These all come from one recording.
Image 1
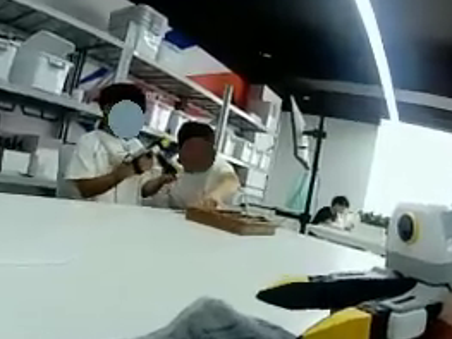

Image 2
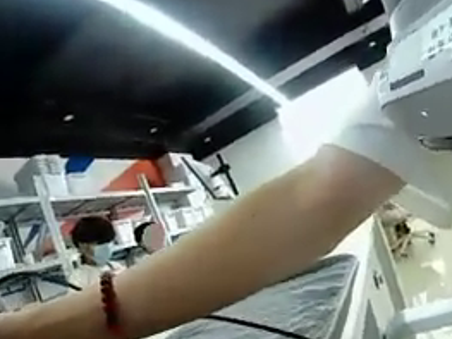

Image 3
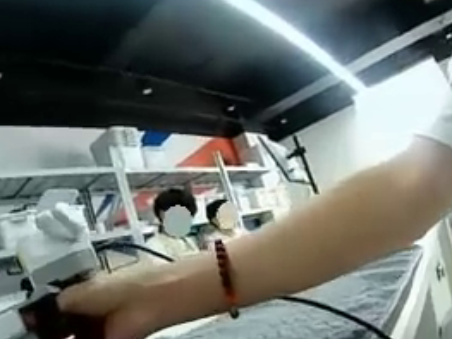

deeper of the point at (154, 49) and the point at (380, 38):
point at (380, 38)
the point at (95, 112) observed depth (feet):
12.0
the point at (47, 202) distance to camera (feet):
7.9
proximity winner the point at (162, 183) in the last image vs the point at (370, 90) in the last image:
point at (162, 183) in the last image
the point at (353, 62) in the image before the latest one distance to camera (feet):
19.1
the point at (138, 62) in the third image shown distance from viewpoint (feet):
11.5
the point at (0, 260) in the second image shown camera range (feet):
7.0
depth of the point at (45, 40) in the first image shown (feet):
6.5
